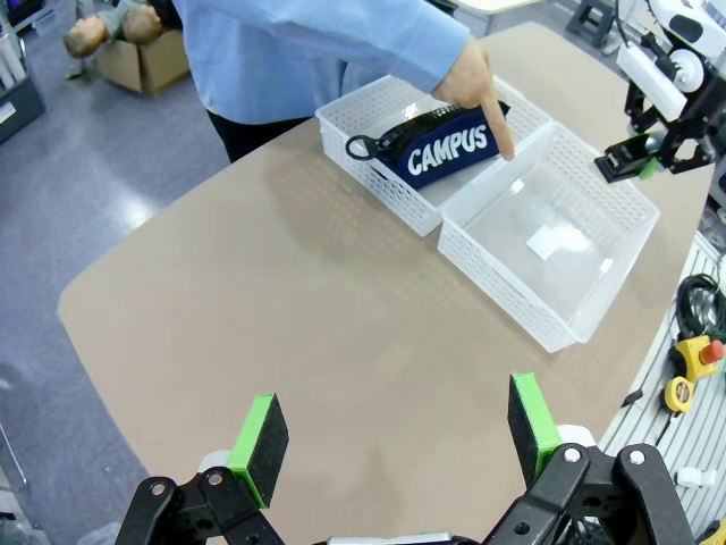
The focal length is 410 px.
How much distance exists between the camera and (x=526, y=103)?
566 mm

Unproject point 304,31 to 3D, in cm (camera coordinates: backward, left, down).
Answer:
(-34.8, 5.9, -24.1)

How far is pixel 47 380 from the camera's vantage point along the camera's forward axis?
46.71 inches

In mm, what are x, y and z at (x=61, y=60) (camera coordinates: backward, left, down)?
(-2136, 2258, -1624)

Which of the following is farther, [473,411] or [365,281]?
[365,281]

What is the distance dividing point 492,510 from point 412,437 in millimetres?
120

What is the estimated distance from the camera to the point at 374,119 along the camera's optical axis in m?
0.59

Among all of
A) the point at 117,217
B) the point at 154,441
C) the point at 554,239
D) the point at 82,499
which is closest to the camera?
the point at 154,441

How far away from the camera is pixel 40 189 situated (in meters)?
1.58

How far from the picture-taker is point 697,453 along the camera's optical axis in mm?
530

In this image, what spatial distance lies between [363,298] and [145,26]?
6.531 feet

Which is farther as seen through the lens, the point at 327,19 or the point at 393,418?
the point at 393,418

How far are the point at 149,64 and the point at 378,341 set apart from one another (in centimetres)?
207.7

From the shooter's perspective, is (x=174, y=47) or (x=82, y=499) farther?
(x=174, y=47)

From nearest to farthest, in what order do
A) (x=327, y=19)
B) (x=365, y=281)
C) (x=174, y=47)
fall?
(x=327, y=19) < (x=365, y=281) < (x=174, y=47)

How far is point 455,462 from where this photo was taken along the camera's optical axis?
1.294 feet

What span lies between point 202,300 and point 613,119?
82.7cm

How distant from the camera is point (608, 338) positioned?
1.563 ft

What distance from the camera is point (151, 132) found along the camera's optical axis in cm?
177.9

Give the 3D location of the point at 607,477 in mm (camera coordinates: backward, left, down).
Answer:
(-87, -64, 52)

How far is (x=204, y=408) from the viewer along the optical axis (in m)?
0.40

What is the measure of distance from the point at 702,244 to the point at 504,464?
2.585 ft

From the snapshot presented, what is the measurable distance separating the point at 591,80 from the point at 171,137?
178.1 centimetres
